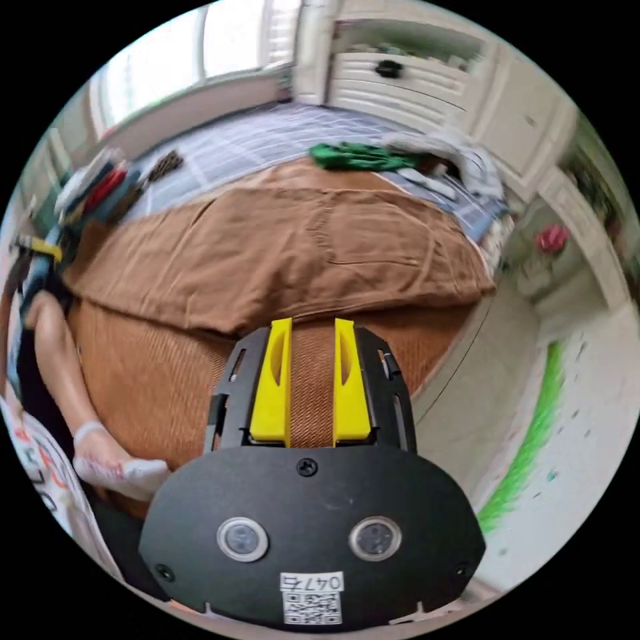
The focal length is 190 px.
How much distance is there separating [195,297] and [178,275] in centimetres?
7.3

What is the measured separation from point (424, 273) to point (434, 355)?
5.32 inches

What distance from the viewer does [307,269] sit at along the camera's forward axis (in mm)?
275

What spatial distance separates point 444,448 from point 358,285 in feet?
3.099

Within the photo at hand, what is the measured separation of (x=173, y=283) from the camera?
0.883ft

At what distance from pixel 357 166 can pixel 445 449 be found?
47.92 inches

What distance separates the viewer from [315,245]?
0.302m

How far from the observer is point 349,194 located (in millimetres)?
370

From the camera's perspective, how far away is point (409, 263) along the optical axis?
0.287 metres

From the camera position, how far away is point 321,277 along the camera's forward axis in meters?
0.273

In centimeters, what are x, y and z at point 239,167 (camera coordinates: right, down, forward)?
(-28.2, -53.2, 46.7)

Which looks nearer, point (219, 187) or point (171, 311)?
point (171, 311)

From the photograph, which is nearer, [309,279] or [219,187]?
[309,279]

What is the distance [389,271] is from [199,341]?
308 mm

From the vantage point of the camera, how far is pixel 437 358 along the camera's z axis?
0.865 ft

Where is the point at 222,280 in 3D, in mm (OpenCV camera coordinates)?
(-157, -70, 267)

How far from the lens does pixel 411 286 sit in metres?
0.270

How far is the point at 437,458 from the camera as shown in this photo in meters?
0.662

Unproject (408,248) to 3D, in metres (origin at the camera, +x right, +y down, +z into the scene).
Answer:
(0.156, -0.137, 0.302)

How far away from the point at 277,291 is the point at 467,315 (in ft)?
1.138
